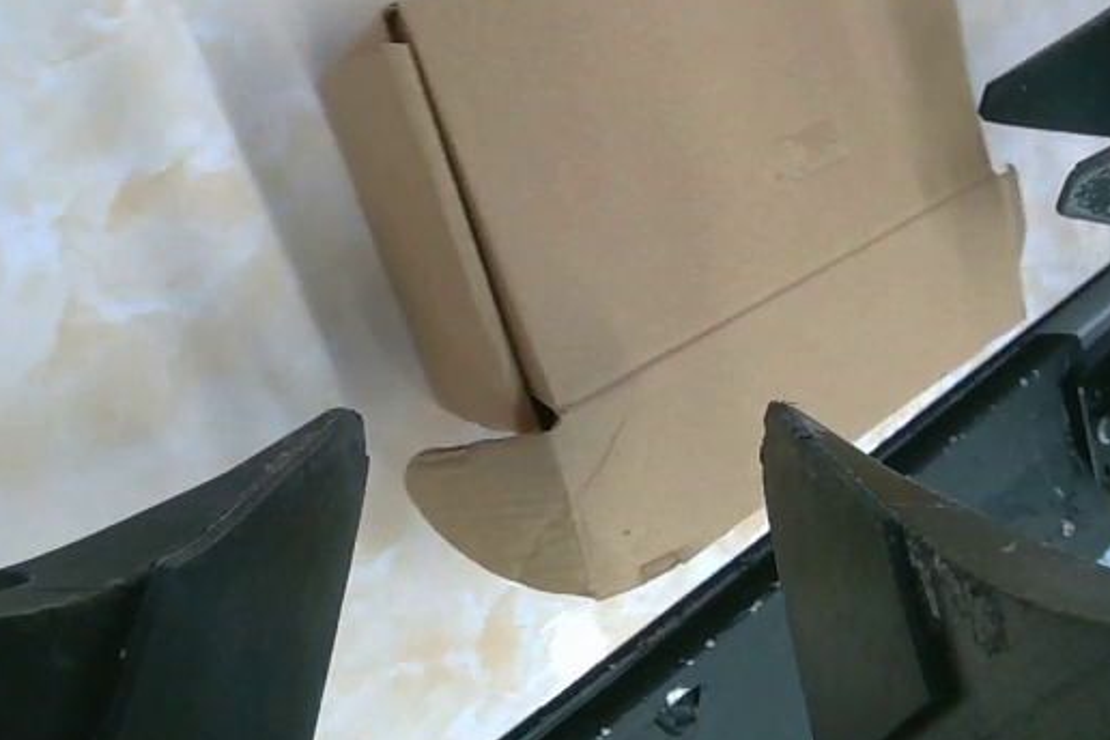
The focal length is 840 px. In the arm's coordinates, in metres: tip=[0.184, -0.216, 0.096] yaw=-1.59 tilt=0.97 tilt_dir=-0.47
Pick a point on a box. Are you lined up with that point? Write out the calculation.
Box: at (676, 179)
Going straight down, the gripper lands at: (388, 385)
Error right in the picture: about 0.050 m
Error up in the picture: about 0.050 m
Picture right, in the arm's axes = (cos(yaw), sin(yaw)) = (cos(-1.59), sin(-1.59)) = (-0.019, -1.000)
Picture up, in the arm's axes = (-sin(yaw), cos(yaw)) = (1.000, -0.019)
Move = error right * picture right + error up * picture up = 0.050 * (-0.019, -1.000) + 0.050 * (1.000, -0.019) = (0.049, -0.051) m
New position = tip + move = (0.184, -0.216) + (0.049, -0.051) = (0.233, -0.267) m
Length of the move = sqrt(0.049^2 + (-0.051)^2) = 0.071 m
Lined up (within 0.02 m)? 0.071 >= 0.02, so no
